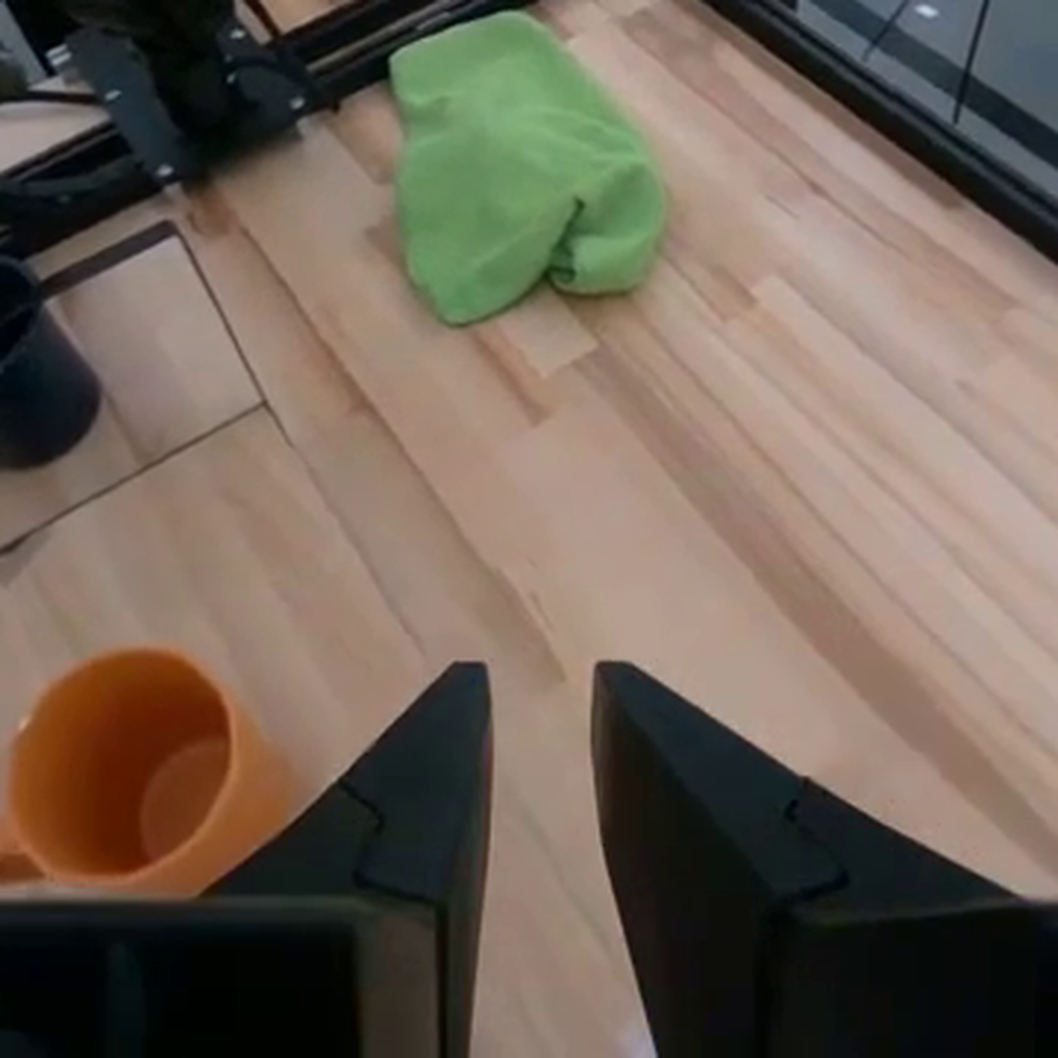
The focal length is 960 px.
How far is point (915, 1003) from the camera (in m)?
0.046
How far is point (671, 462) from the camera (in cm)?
53.2
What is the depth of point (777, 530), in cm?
50.5
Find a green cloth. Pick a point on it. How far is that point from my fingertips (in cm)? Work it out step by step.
Where the fingertips would meet: at (559, 699), depth ≈ 10.9 cm
Green cloth: at (533, 201), depth ≈ 58.2 cm
Forward = object depth - fingertip depth = 58.2 - 10.9 = 47.3 cm
Right of the fingertips ≈ 3.0 cm
Down from the fingertips ≈ -22.3 cm
Distance = √(forward² + right² + down²) = √(47.3² + 3.0² + (-22.3)²) = 52.4 cm
